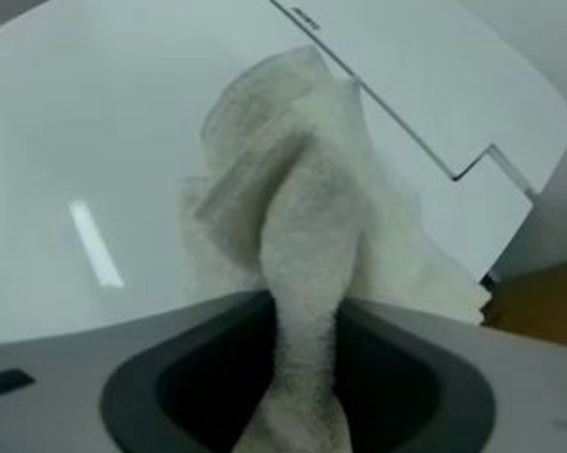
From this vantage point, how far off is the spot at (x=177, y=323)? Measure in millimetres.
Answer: The depth is 83 mm.
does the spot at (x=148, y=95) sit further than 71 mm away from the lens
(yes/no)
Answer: yes
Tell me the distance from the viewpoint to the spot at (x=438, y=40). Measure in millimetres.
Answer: 194 mm.
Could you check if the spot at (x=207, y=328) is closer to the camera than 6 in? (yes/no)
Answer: yes
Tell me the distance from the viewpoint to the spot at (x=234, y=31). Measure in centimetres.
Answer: It's about 18.1 cm away.
